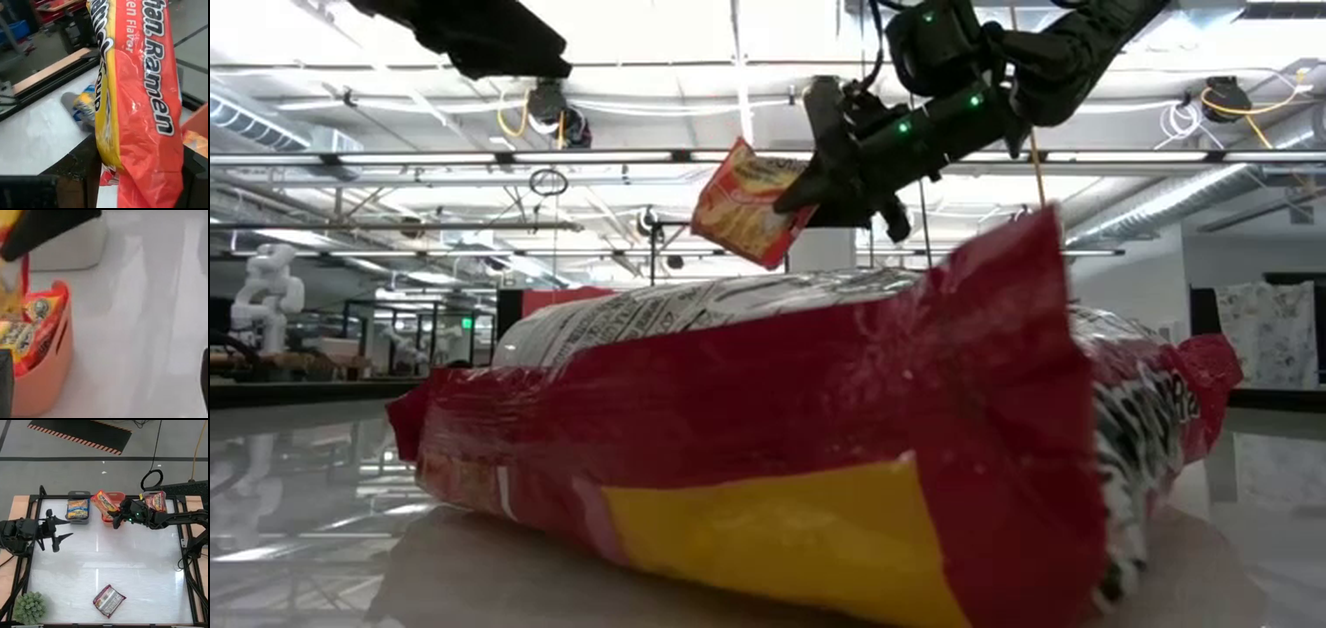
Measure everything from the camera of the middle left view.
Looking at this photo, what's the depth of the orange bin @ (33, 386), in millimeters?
376 mm.
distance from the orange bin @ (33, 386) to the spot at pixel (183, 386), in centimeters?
15.0 cm.
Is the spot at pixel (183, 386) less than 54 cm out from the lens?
Yes.
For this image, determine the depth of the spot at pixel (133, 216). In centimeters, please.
67.9 cm.
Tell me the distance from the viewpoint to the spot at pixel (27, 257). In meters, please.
0.328 m.
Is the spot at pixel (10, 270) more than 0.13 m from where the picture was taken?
Yes.
